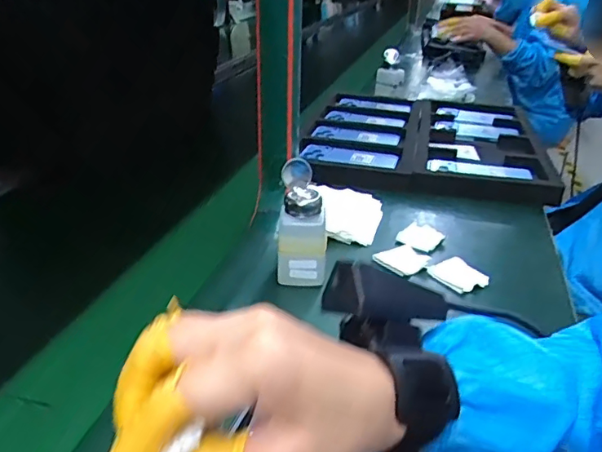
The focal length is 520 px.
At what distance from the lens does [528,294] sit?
56.4 cm

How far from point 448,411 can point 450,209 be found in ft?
1.782

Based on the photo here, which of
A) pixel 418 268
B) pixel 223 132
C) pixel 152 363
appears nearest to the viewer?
pixel 152 363

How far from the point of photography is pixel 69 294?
132.6 centimetres

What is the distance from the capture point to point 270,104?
64.3 centimetres

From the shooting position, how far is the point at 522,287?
57.4cm

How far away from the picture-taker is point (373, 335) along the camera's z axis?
266mm

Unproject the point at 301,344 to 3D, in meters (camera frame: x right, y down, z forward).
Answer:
(0.000, 0.051, 0.225)

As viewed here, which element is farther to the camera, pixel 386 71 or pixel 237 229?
pixel 386 71

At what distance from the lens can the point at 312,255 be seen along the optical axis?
561 mm

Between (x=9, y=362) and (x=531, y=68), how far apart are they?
1.580 m

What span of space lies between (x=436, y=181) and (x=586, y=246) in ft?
1.134

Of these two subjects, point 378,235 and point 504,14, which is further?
point 504,14

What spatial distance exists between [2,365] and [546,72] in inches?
63.68

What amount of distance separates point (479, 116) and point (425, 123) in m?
0.133

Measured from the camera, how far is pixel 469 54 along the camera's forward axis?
5.063 ft

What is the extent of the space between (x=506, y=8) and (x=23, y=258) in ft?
6.517

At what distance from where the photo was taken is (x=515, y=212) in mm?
739

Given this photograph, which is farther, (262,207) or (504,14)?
(504,14)

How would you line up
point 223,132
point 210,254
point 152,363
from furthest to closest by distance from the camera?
1. point 223,132
2. point 210,254
3. point 152,363

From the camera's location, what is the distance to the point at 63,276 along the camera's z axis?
1.309 m

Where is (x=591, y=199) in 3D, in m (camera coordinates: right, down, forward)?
(0.549, -0.050, 0.990)

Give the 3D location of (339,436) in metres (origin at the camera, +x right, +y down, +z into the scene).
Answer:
(0.016, 0.090, 0.222)
